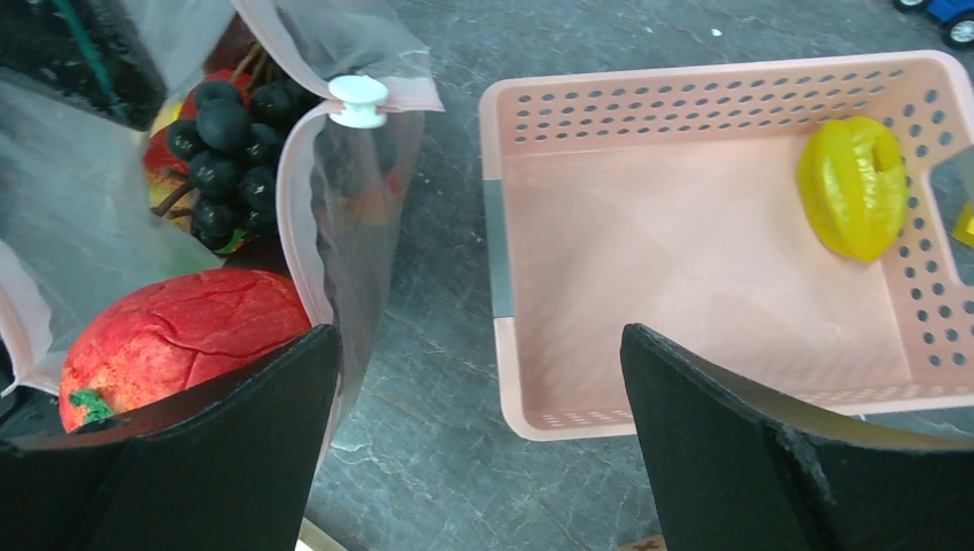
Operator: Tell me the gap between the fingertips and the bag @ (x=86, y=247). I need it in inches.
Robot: 14.4
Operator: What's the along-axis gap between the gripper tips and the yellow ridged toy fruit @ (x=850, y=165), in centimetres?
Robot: 17.7
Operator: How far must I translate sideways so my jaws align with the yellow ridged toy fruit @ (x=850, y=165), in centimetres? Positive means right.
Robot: +23.9
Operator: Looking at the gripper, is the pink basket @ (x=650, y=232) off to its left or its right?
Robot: right
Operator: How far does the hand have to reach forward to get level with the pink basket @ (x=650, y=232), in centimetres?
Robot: 17.1
